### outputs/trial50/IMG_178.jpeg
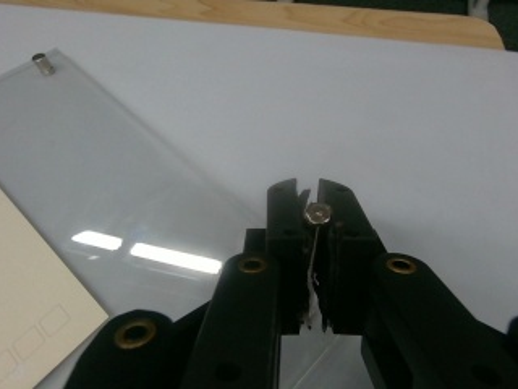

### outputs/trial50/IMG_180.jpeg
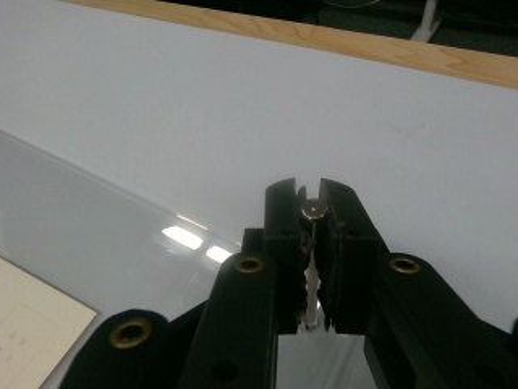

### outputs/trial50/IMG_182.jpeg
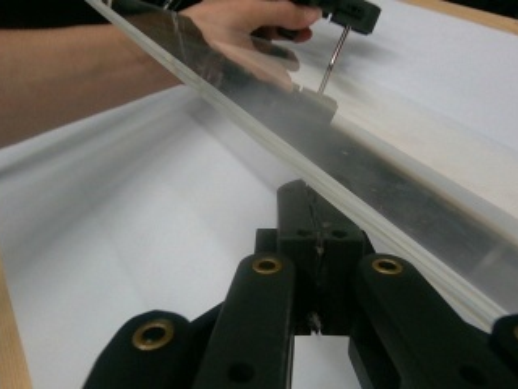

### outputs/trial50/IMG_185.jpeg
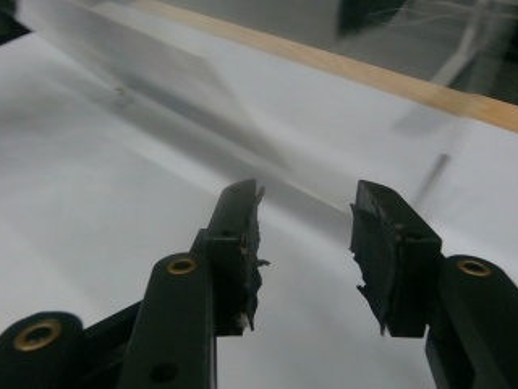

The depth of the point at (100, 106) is 377 millimeters.
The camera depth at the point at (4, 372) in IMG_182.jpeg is 216 millimeters.
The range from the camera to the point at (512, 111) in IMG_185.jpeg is 353 millimeters.
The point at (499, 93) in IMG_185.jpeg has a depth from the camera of 1365 millimeters.
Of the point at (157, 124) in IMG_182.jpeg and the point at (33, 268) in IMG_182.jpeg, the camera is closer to the point at (33, 268) in IMG_182.jpeg.
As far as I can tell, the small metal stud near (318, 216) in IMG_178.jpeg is 89 millimeters from the camera.
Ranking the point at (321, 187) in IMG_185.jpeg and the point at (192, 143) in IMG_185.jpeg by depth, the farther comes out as the point at (192, 143) in IMG_185.jpeg.
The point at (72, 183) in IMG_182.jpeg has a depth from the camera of 311 millimeters.
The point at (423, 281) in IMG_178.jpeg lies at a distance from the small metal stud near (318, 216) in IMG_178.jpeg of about 30 millimeters.
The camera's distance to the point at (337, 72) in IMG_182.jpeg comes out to 356 millimeters.
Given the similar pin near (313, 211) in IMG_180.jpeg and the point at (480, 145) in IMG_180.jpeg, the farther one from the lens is the point at (480, 145) in IMG_180.jpeg.
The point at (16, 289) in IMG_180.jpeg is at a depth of 155 millimeters.
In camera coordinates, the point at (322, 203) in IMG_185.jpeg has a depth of 272 millimeters.
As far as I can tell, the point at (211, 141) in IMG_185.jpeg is 328 millimeters from the camera.
